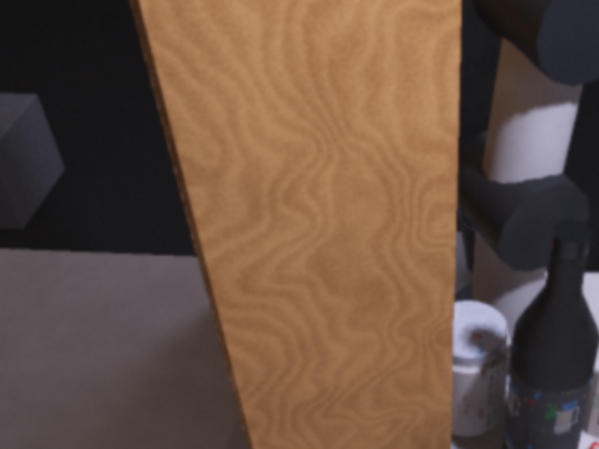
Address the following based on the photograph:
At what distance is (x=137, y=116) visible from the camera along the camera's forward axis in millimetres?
2712

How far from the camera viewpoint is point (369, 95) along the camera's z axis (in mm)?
494

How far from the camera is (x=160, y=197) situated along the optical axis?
2.35 m

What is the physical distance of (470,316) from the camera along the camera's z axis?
2.584 ft

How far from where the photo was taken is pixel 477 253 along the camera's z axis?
851 mm

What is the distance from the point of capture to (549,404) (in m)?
0.68

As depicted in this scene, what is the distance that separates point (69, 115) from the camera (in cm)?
275.4

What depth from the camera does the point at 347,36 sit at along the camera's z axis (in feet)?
1.54

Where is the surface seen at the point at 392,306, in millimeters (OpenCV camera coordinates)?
(70, 62, 606)

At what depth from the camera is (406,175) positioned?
0.54 meters
